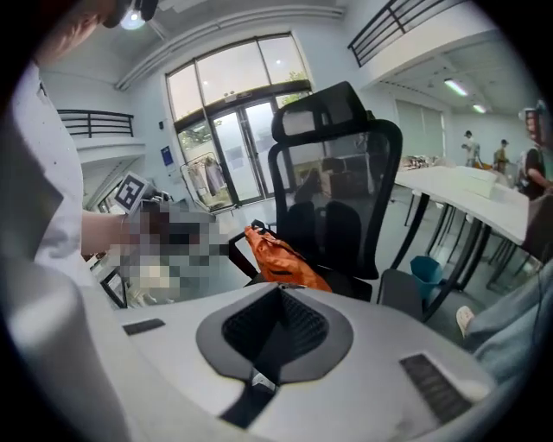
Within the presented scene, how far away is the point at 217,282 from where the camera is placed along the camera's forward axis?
1.189m

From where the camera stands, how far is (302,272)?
0.383m

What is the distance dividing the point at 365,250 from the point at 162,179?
423.8 centimetres

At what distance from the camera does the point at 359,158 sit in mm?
351

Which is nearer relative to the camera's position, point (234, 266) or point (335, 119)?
point (335, 119)

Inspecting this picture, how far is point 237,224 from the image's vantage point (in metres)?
2.449

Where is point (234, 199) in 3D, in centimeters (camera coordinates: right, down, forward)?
(-111.7, -47.3, 333.5)

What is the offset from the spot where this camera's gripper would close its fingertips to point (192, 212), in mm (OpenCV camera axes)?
(-139, -62, 96)

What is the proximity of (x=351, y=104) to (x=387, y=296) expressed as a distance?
18.72 inches

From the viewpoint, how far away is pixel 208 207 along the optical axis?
3.288m

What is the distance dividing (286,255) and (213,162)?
3048mm

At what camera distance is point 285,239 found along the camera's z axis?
623mm

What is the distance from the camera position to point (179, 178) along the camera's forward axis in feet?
9.088

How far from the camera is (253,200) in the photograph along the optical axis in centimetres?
342.4

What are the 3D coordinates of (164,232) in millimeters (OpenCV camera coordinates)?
(-194, 26, 184)

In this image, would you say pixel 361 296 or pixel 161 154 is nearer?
pixel 361 296

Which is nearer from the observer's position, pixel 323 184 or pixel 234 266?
pixel 323 184

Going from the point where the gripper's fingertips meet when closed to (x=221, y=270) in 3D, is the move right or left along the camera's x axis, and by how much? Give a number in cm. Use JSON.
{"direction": "left", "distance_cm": 61.0}

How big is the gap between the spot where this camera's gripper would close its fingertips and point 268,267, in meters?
0.241

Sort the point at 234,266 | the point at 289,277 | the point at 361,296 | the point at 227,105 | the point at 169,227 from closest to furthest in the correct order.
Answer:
1. the point at 169,227
2. the point at 289,277
3. the point at 361,296
4. the point at 234,266
5. the point at 227,105

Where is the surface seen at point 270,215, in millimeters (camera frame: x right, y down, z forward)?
(-134, -45, 2495)

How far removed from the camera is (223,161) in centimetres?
297.4

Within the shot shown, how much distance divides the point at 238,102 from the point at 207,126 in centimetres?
94.4

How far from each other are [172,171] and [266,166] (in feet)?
7.958

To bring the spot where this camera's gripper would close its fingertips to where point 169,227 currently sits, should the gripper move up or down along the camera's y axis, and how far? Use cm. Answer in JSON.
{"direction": "up", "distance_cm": 3.6}

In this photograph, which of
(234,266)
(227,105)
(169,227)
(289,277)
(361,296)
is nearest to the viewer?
(169,227)

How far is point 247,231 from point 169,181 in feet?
12.064
